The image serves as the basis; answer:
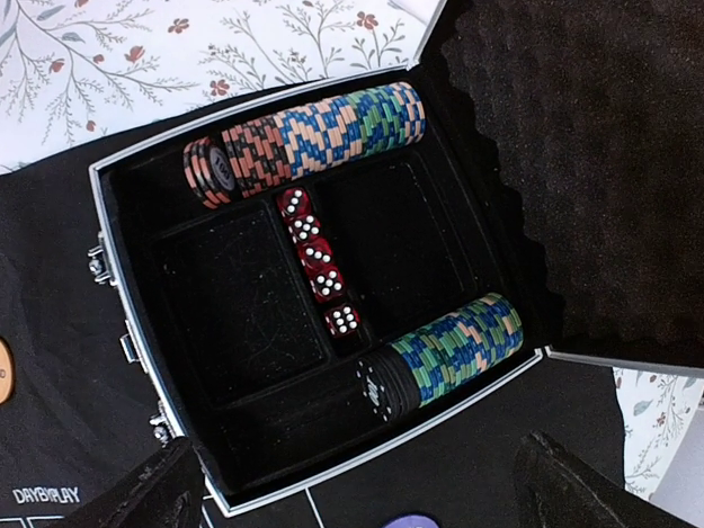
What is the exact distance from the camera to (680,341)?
0.119 meters

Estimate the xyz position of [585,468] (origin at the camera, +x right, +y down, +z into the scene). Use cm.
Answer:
(5.2, 4.6, 6.7)

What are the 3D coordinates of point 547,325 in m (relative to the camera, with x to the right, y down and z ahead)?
(0.114, 0.036, 0.203)

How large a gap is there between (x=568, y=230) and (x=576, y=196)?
2.2 cm

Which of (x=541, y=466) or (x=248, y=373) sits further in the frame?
(x=248, y=373)

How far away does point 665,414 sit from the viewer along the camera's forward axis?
0.262 metres

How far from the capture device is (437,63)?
211 millimetres

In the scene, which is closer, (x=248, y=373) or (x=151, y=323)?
(x=151, y=323)

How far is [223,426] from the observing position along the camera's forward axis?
187 mm

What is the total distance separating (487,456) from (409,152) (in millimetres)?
207

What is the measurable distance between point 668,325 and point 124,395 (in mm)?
289

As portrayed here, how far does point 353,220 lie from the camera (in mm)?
227

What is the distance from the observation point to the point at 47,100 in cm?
21.1

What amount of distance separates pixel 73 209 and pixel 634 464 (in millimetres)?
492

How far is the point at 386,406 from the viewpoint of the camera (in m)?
0.184

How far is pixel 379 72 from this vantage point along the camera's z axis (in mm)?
216

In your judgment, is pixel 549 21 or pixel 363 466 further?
pixel 363 466

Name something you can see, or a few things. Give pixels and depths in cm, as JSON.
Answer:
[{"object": "open case", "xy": [109, 277], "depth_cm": 17.2}]
